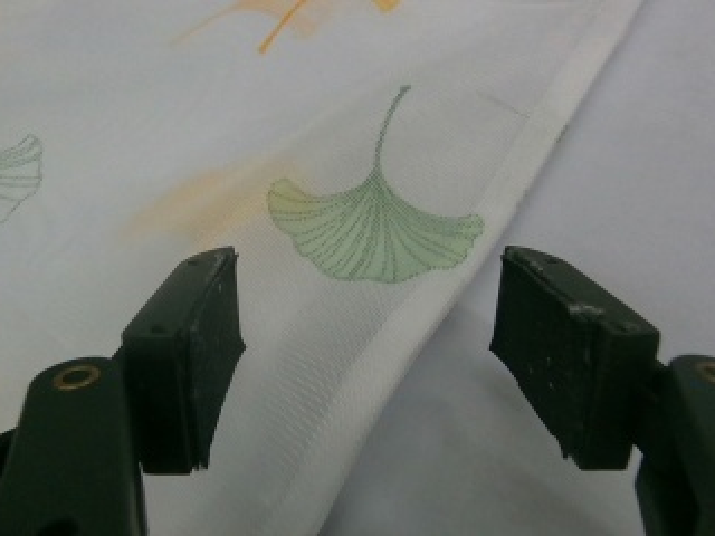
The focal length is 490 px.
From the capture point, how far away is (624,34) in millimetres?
159

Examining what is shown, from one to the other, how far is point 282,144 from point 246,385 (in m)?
0.076

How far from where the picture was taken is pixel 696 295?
4.79 inches

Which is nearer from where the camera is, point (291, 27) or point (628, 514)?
point (628, 514)

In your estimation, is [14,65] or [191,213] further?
[14,65]

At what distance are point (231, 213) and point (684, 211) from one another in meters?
0.123

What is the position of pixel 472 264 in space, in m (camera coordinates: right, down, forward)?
(0.030, -0.001, 0.128)

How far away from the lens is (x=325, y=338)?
12.2cm

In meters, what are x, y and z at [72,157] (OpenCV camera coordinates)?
(-0.091, -0.035, 0.150)

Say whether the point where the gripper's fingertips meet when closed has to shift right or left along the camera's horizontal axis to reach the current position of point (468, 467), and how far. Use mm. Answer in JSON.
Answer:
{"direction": "right", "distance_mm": 19}

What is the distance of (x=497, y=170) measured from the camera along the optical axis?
13.9cm

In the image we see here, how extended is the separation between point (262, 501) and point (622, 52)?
166 mm

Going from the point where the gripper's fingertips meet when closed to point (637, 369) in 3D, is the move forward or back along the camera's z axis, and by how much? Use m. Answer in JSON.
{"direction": "back", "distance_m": 0.043}

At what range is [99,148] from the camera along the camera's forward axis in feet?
0.497

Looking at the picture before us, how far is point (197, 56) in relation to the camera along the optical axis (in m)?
0.166

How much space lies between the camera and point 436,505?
10.5cm

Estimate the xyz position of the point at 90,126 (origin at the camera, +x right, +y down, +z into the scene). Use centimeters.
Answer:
(-8.8, -4.7, 15.5)

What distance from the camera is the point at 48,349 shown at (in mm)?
124

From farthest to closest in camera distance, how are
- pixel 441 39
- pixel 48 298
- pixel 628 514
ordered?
pixel 441 39 > pixel 48 298 > pixel 628 514

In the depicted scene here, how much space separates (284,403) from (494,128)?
0.324 ft

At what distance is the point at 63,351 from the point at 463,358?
101 mm

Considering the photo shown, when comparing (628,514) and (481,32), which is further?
(481,32)

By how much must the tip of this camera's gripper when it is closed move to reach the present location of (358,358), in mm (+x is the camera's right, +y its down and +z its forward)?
(-5, 16, 7)

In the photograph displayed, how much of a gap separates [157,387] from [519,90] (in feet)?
0.444

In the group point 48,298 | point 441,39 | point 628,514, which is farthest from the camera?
point 441,39

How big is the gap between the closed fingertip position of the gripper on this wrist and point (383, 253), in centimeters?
2.1

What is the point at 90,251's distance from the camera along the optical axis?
13.6 cm
